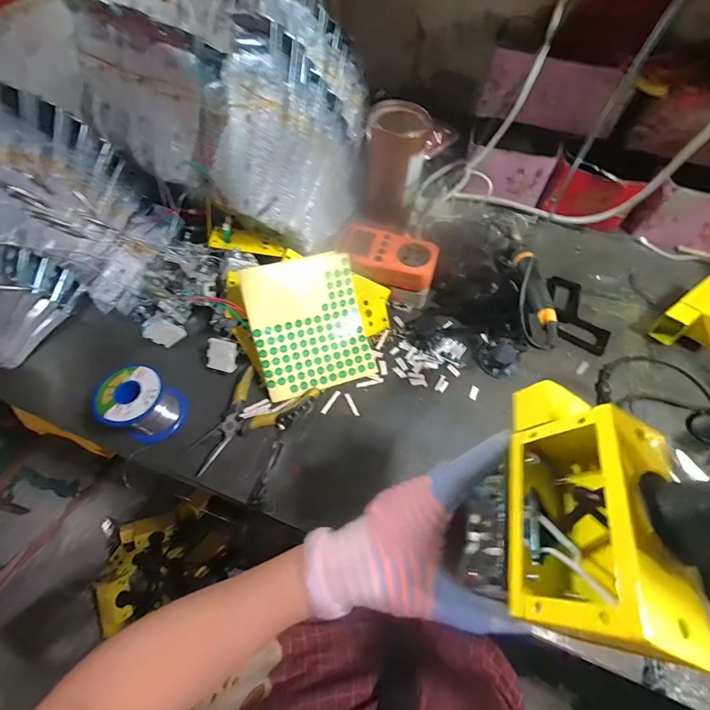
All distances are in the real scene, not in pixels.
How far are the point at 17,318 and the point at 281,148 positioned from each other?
0.378 metres

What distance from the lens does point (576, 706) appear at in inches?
33.45

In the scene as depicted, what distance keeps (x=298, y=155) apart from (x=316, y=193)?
5.6 cm

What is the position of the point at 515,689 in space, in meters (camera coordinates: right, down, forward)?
(0.187, 0.390, 0.403)

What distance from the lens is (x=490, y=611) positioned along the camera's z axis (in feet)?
0.669

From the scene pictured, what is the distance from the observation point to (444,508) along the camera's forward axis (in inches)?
8.82

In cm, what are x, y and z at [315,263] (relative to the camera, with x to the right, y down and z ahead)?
(-4.6, -10.8, 40.9)

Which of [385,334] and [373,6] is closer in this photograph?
[385,334]

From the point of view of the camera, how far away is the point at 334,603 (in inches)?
8.76

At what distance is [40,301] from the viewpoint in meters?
0.429

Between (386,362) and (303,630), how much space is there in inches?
12.46

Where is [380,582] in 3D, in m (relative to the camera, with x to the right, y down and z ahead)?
(0.017, 0.146, 0.222)

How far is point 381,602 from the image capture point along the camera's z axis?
21.9 centimetres

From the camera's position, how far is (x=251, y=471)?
372mm

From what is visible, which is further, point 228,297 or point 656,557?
point 228,297

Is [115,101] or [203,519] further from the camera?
[203,519]

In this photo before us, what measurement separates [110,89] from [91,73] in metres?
0.025

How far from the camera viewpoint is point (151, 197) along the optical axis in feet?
1.752

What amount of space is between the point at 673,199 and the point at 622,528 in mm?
581

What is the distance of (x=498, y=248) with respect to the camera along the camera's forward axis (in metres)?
0.514

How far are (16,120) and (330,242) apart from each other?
36.0 cm

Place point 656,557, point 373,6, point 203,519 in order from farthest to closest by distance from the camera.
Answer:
point 203,519 > point 373,6 > point 656,557

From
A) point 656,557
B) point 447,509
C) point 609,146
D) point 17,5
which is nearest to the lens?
point 656,557
